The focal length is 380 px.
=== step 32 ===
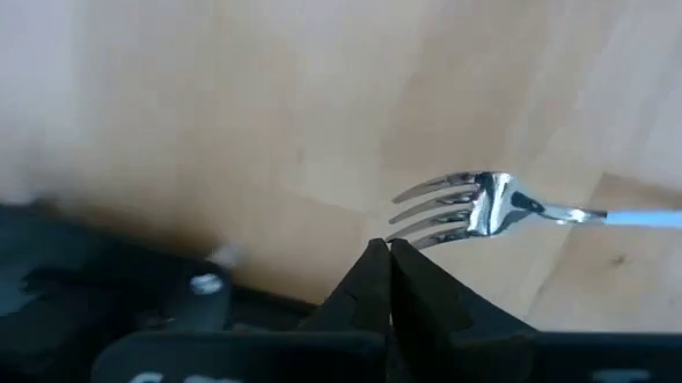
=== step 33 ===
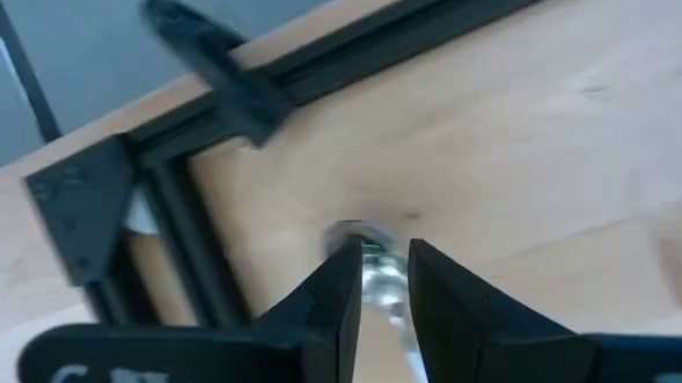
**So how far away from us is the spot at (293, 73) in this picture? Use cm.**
15.2 centimetres

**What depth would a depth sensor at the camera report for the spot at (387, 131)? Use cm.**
16.6 centimetres

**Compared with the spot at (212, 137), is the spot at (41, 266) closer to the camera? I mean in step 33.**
no

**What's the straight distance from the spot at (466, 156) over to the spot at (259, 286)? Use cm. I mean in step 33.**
11.7 centimetres

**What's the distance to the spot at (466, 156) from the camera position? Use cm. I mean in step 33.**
16.2 centimetres

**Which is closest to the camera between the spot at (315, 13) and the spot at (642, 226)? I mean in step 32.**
the spot at (315, 13)

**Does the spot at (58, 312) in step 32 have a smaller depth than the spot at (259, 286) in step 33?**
yes

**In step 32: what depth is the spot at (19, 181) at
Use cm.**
18.0 centimetres

